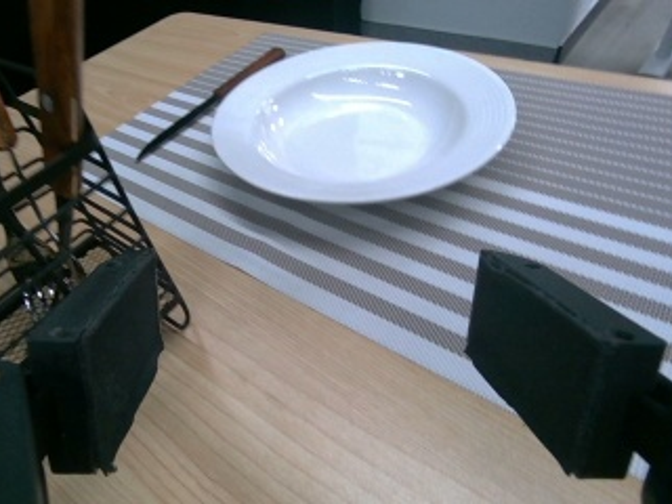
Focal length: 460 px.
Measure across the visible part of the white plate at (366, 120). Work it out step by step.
Real size ~ 20.6 cm
Edges: (215, 122), (513, 122)
Apparent size = 513 - 215 = 298 px
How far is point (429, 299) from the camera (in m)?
0.249
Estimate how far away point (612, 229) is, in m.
0.261
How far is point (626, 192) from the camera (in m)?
0.279
